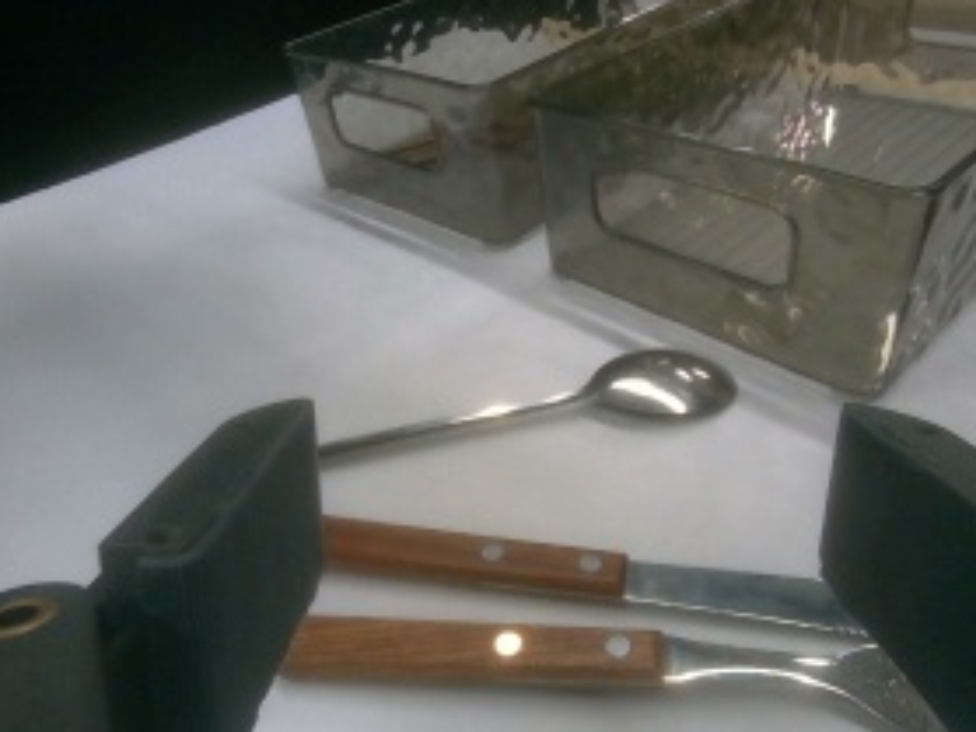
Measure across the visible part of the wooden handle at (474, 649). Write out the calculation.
Physical size ≈ 1.3 cm
Edge pixels: (473, 680), (475, 624)
Apparent size = √((475 − 473)² + (680 − 624)²) = 56 px
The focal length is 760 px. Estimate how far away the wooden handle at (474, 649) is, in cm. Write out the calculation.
Depth = focal length × physical size / apparent size = 760 × 1.3 / 56 = 17.6 cm
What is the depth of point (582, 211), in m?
0.30
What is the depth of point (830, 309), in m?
0.24
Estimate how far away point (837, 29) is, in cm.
43.3
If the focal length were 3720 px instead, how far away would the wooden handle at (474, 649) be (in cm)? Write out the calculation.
Depth = focal length × physical size / apparent size = 3720 × 1.3 / 56 = 86.4 cm
